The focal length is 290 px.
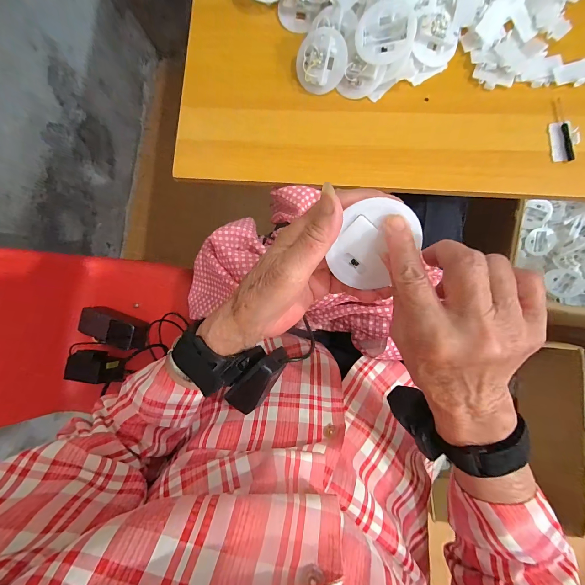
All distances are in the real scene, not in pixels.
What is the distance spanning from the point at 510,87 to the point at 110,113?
96.0cm

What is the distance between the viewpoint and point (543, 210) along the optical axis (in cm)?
64.3

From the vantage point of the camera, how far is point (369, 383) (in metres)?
0.34

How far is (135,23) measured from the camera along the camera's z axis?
0.83m

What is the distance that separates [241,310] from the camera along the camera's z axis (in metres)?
0.20

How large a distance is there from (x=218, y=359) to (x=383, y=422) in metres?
0.19

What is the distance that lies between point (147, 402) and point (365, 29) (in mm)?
471

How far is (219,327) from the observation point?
0.22m

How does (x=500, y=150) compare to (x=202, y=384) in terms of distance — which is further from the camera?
(x=500, y=150)

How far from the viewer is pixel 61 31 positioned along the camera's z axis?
65.0 centimetres

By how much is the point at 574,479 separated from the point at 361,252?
0.69 m

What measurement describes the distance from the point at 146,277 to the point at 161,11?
0.73 metres

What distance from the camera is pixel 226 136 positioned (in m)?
0.39

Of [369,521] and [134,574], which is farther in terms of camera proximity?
[369,521]

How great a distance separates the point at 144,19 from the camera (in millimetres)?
799

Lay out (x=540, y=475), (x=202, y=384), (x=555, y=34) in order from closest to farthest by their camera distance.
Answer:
(x=202, y=384)
(x=555, y=34)
(x=540, y=475)

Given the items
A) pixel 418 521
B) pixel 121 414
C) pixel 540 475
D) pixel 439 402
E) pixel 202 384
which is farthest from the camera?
pixel 540 475

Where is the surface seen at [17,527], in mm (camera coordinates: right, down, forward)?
(-163, 139, 170)

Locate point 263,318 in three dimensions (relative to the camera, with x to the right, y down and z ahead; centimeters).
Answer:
(-2.1, 1.8, 20.4)

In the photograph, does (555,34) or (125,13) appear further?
(125,13)

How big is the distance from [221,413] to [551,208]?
0.79 meters

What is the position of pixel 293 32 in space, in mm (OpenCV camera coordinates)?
(2, -356, 394)

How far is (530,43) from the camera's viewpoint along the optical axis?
347mm
